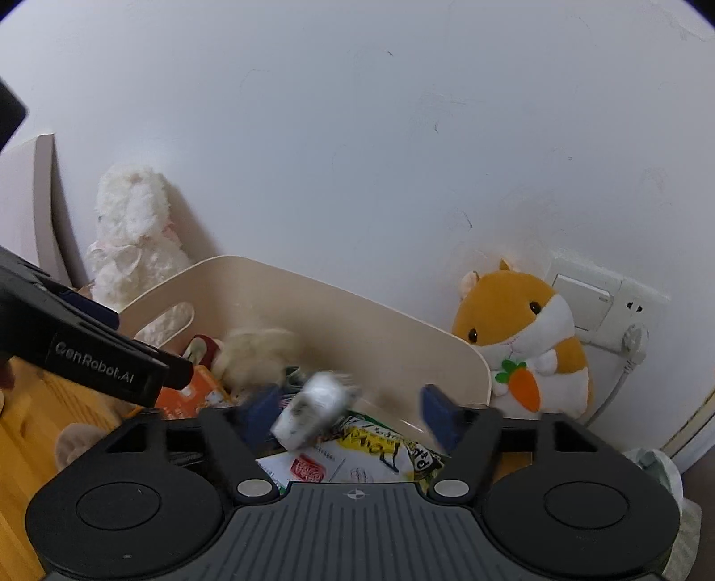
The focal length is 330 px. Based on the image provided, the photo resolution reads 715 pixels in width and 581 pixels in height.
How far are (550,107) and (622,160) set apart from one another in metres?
0.082

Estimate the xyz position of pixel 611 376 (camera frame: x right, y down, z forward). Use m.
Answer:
(0.314, 0.076, 0.315)

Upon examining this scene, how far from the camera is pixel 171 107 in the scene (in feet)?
0.955

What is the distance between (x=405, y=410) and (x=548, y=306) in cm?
16.3

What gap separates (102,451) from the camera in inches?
2.27

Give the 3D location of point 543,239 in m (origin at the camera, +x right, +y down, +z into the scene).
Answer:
(0.176, -0.069, 0.269)

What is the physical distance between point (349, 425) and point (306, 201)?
9.04 inches

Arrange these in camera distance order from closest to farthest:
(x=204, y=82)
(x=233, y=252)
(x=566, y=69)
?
(x=566, y=69), (x=204, y=82), (x=233, y=252)

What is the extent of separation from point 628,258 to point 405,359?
24.9 centimetres

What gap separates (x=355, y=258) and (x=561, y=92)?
260mm

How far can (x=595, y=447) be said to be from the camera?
0.062 m

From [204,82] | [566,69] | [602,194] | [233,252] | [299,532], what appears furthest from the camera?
[233,252]

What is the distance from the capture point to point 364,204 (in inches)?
12.10

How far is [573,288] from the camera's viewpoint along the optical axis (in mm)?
278

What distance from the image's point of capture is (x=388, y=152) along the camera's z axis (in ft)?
0.887

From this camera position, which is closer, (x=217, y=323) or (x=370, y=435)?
(x=370, y=435)

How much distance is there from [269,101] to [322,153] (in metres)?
0.078

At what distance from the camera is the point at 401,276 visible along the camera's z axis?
33.9 cm

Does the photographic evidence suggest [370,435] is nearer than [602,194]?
Yes

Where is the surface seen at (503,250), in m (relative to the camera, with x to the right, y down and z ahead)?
(0.141, -0.060, 0.289)

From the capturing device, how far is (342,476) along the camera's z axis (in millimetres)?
160

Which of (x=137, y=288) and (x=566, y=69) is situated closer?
(x=566, y=69)

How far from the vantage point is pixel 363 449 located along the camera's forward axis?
0.557ft
